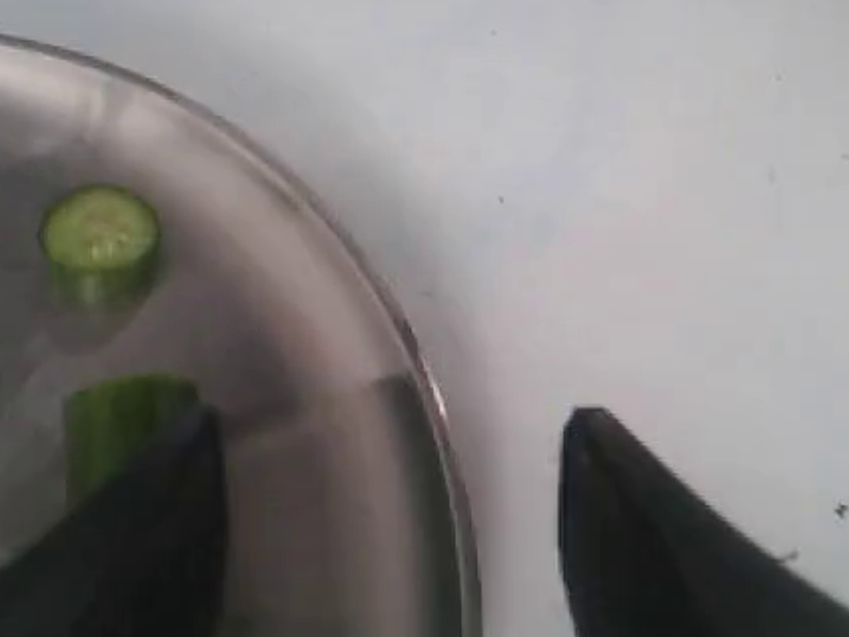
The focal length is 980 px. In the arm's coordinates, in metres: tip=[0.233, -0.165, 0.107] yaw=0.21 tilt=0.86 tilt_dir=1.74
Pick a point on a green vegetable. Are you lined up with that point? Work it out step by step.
Green vegetable: at (98, 234)
Spot straight below the gripper: (373, 590)
Error right in the picture ≈ -0.065 m
Error up in the picture ≈ 0.077 m
Picture right, in the arm's axes = (cos(yaw), sin(yaw)) = (cos(0.21), sin(0.21)) = (0.978, 0.208)
Picture up, in the arm's axes = (-sin(yaw), cos(yaw)) = (-0.208, 0.978)
Move = error right · picture right + error up · picture up = -0.065 · (0.978, 0.208) + 0.077 · (-0.208, 0.978) = (-0.080, 0.062) m
New position = tip + move = (0.233, -0.165) + (-0.080, 0.062) = (0.153, -0.103) m
Length of the move = √((-0.080)² + 0.062²) = 0.101 m
Lined up (within 0.02 m)? 0.101 ≥ 0.02, so no
